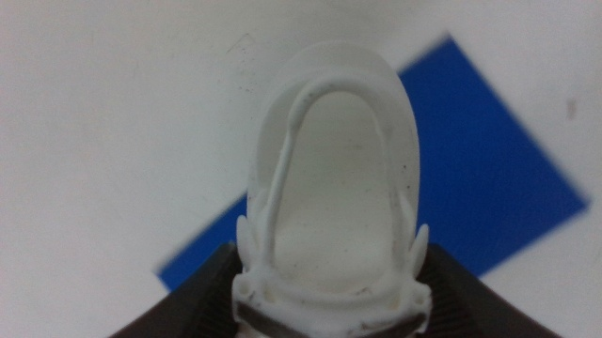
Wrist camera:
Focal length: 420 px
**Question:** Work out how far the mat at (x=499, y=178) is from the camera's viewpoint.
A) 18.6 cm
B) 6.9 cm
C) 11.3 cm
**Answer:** A

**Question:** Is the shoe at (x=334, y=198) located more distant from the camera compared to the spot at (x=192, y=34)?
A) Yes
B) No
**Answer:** B

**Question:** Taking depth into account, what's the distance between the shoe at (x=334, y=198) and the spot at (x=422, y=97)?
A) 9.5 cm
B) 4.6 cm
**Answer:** A

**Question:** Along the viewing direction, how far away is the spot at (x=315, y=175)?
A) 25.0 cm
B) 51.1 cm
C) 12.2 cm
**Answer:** C

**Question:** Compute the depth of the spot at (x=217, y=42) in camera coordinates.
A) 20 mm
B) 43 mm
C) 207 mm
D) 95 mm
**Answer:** C

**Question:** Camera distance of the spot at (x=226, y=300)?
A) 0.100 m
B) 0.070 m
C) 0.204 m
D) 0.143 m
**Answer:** A

